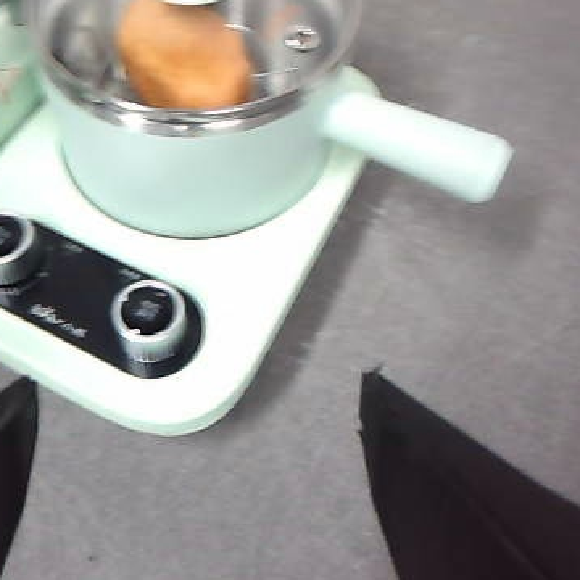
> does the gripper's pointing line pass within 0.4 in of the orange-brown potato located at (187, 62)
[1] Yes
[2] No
2
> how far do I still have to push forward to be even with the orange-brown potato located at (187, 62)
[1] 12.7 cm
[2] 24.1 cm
2
